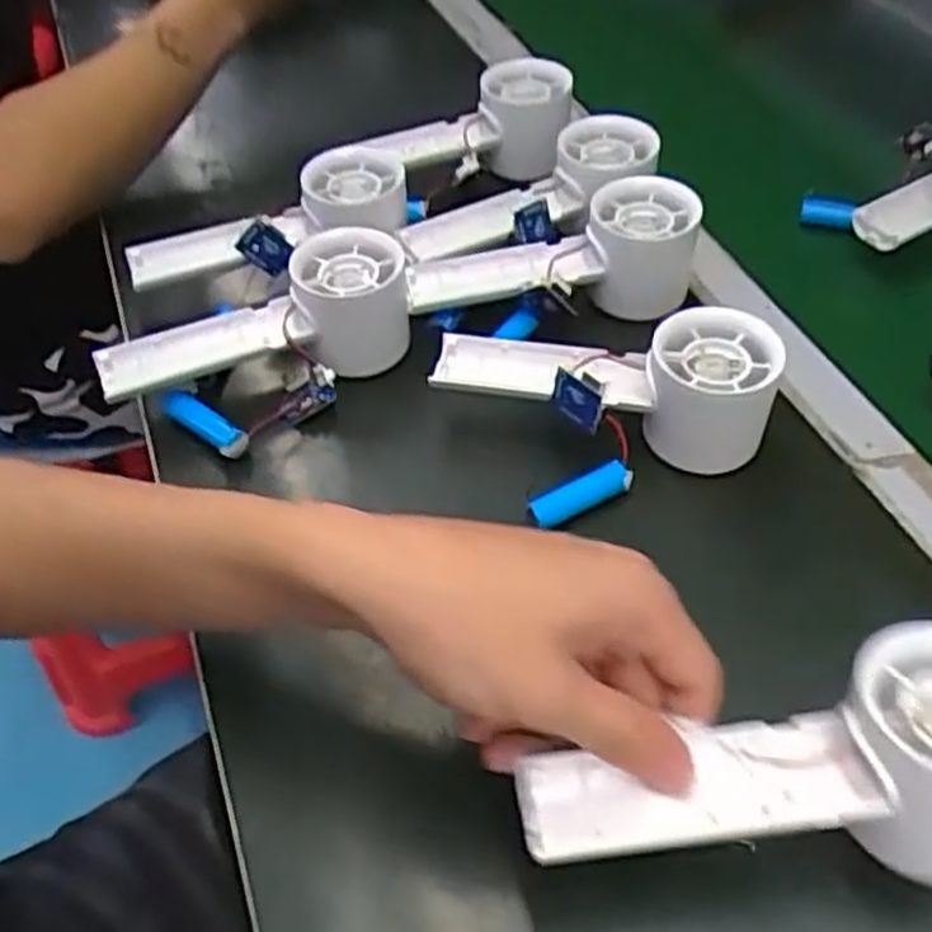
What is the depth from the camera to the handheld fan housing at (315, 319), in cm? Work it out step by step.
Edge pixels: (93, 354), (409, 325)
Actual size parallel to the image plane ≈ 16.1 cm
Size in the image = √((409 − 93)² + (354 − 325)²) = 317 px
Focal length ≈ 940 px
Depth = focal length × actual size / size in the image = 940 × 16.1 / 317 = 47.7 cm
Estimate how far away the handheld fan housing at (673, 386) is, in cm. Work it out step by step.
Edge pixels: (443, 334), (761, 443)
Actual size parallel to the image plane ≈ 15.9 cm
Size in the image = √((761 − 443)² + (443 − 334)²) = 336 px
Depth = focal length × actual size / size in the image = 940 × 15.9 / 336 = 44.5 cm
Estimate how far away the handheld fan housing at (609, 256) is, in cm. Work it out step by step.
Edge pixels: (408, 267), (691, 266)
Actual size parallel to the image plane ≈ 15.0 cm
Size in the image = √((691 − 408)² + (267 − 266)²) = 283 px
Depth = focal length × actual size / size in the image = 940 × 15.0 / 283 = 49.8 cm
